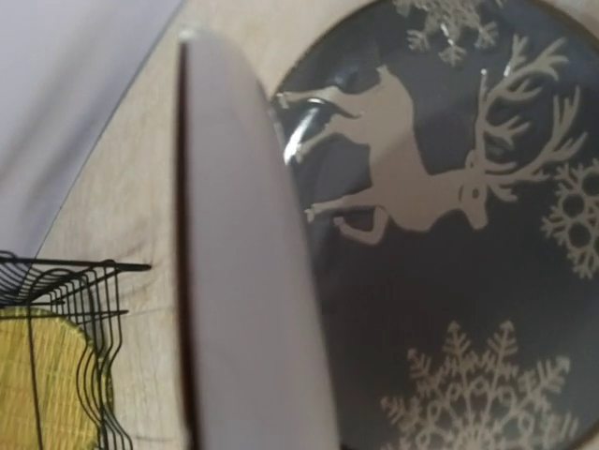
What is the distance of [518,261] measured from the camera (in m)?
0.165

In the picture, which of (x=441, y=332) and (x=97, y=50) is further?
(x=97, y=50)

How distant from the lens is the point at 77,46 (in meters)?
0.432

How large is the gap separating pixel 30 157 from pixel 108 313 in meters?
0.245

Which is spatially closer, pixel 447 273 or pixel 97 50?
pixel 447 273

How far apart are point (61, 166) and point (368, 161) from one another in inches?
20.32

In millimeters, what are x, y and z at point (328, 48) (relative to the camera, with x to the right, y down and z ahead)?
(16, -88, 228)

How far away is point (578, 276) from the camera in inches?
5.73

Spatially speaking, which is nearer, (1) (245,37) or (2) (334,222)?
(2) (334,222)

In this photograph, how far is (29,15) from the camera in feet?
1.246

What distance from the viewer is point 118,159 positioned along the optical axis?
0.477 metres

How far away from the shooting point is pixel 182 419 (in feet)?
1.181

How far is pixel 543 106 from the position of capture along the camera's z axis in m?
0.156

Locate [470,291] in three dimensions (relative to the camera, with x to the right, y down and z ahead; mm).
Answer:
(69, 26, 180)

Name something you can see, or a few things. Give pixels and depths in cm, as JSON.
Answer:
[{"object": "grey reindeer plate", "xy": [449, 281], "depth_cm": 18.8}]

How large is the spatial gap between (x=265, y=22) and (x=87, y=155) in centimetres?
38.9

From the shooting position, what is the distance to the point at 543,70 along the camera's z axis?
0.506 feet

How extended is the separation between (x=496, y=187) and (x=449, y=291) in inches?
1.78
